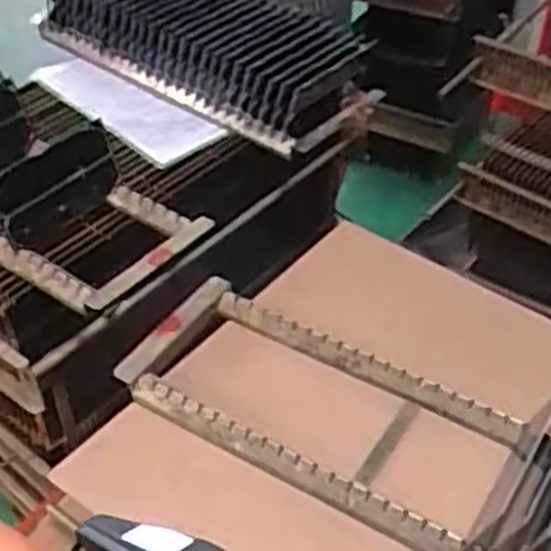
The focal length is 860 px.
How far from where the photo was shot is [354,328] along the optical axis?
1058 millimetres

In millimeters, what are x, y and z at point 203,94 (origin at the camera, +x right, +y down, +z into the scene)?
(-94, -238, 1158)

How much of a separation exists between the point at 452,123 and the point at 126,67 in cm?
123.4

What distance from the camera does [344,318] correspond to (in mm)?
1061

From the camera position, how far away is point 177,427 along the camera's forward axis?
33.61 inches

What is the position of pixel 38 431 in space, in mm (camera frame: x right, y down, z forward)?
(-299, 197, 1089)

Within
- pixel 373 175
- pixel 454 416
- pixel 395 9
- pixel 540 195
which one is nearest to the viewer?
pixel 454 416

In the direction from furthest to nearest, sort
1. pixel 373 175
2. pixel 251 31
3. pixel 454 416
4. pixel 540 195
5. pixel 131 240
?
pixel 373 175, pixel 540 195, pixel 251 31, pixel 131 240, pixel 454 416

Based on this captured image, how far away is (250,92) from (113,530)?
2.738ft

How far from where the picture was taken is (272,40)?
1.112m

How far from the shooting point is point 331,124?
111.9 centimetres

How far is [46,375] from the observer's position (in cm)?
102.4

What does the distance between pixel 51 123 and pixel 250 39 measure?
10.85 inches

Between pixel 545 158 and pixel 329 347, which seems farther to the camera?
pixel 545 158

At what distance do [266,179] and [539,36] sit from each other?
1026mm

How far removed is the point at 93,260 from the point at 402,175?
151.2 cm

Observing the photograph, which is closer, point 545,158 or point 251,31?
point 251,31

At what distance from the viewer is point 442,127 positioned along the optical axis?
2269 mm

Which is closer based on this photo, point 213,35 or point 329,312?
point 329,312

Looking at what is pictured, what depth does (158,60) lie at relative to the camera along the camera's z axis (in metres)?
1.148

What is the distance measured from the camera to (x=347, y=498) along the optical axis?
774 millimetres

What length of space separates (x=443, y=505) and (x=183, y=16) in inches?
30.27

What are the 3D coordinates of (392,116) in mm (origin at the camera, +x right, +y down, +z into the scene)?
(300, -407, 2225)
